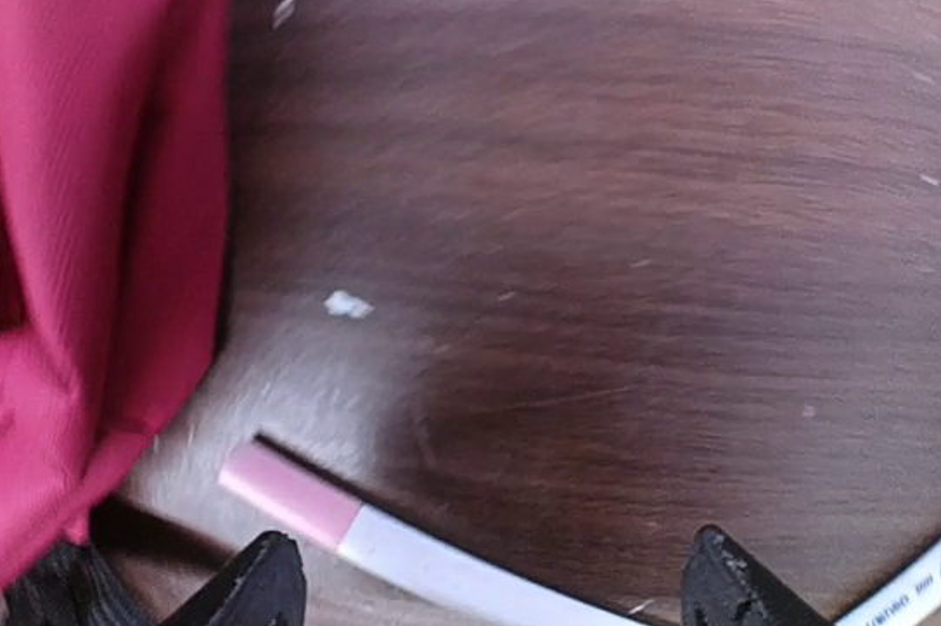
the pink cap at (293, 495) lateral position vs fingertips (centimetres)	left: 4.2
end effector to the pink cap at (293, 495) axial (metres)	0.022
